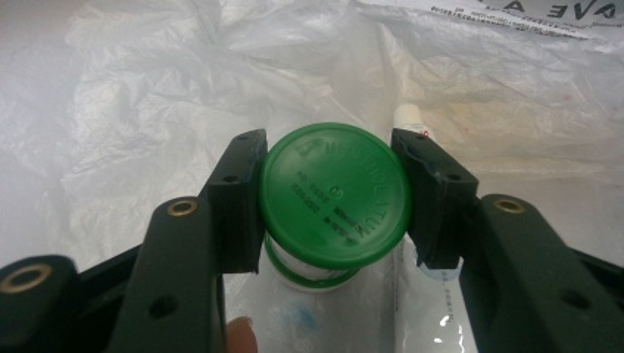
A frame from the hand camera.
Operator: Give the pixel coordinates of the green-capped jar.
Robot: column 334, row 194
